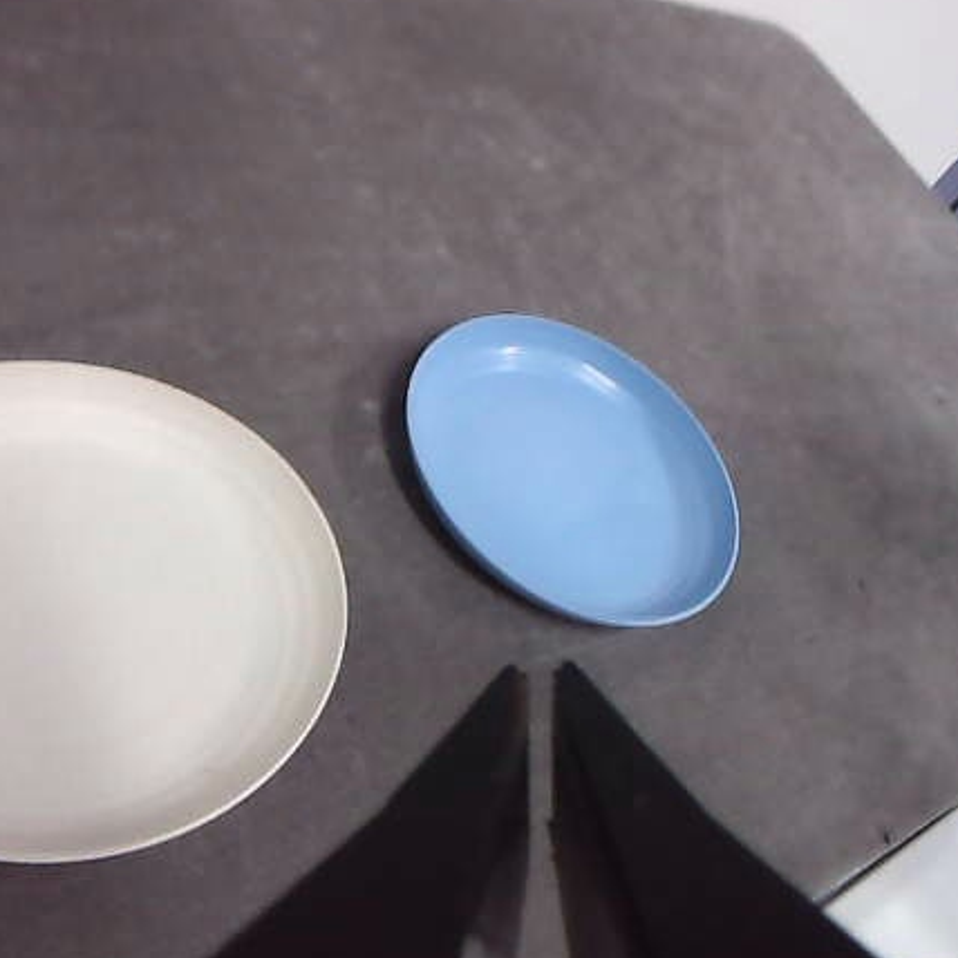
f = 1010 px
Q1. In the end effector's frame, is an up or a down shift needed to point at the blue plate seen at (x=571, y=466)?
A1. down

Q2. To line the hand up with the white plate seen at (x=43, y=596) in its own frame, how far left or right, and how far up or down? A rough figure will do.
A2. 189 mm left / 115 mm down

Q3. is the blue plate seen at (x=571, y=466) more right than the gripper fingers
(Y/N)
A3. Y

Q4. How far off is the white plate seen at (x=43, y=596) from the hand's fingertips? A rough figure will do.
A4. 323 mm

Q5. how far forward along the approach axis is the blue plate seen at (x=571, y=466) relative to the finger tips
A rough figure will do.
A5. 414 mm

